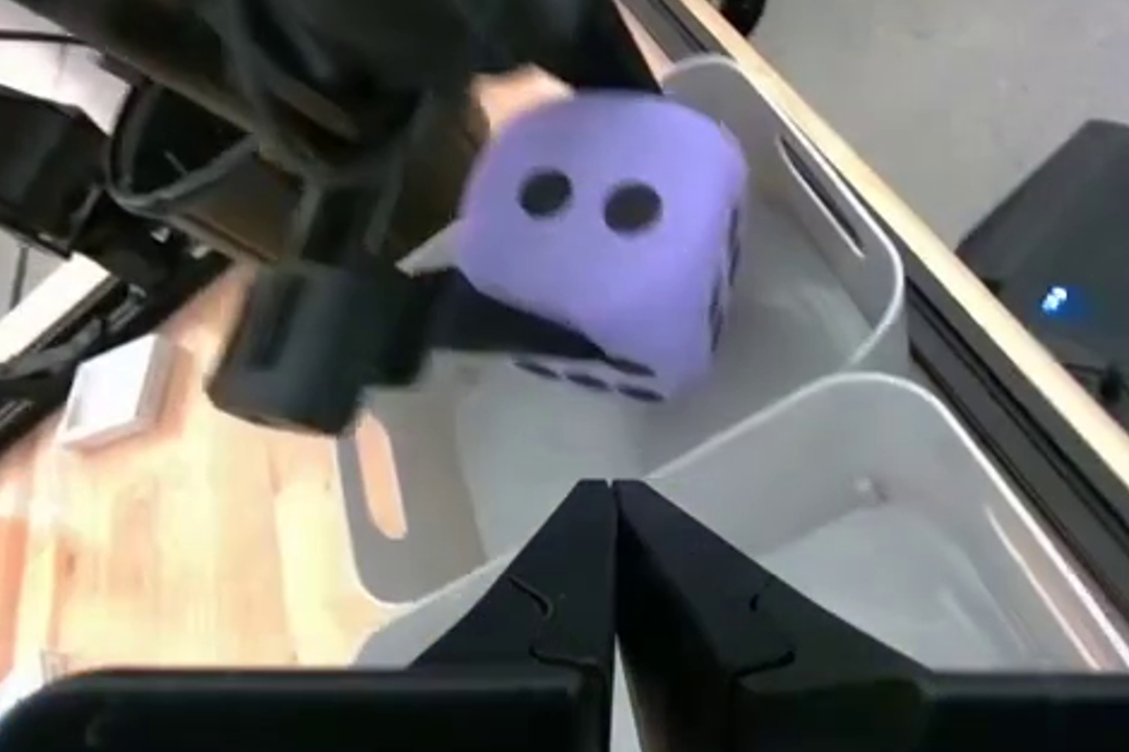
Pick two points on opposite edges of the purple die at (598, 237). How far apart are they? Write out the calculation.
Physical size ≈ 8.4 cm
Endpoints: (461, 212), (733, 263)
Apparent size = √((733 - 461)² + (263 - 212)²) = 277 px
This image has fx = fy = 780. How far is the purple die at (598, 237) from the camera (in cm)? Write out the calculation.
Distance from the camera = focal length · physical size / apparent size = 780 · 8.4 / 277 = 23.7 cm
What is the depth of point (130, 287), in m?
0.577
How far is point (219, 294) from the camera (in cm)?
54.3
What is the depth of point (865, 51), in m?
1.366
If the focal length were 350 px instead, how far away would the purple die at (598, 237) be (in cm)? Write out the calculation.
Distance from the camera = focal length · physical size / apparent size = 350 · 8.4 / 277 = 10.6 cm
